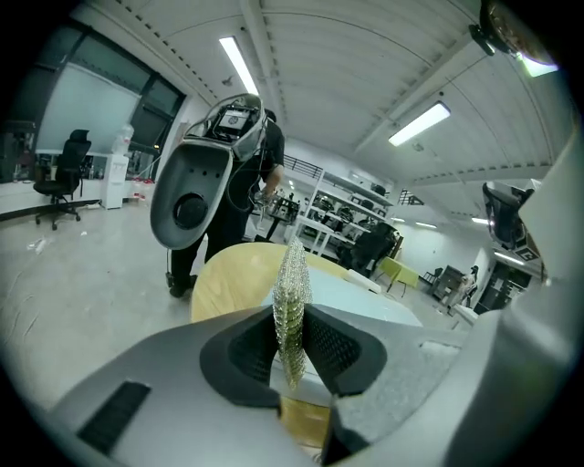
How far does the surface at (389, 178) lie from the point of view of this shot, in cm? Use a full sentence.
The z-distance from the camera to the surface at (389, 178) is 394.4 centimeters.
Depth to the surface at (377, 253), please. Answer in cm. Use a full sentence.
From the viewpoint of this photo, the surface at (377, 253) is 182.7 centimeters away.
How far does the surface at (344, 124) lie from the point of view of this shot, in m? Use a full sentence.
The distance from the camera to the surface at (344, 124) is 2.544 meters.
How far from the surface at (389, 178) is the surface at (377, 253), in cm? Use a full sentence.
The Euclidean distance from the surface at (377, 253) to the surface at (389, 178) measures 367.6 centimeters.
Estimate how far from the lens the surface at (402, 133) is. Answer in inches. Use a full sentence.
The estimated depth of the surface at (402, 133) from the camera is 62.4 inches.
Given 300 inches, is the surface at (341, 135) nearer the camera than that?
Yes
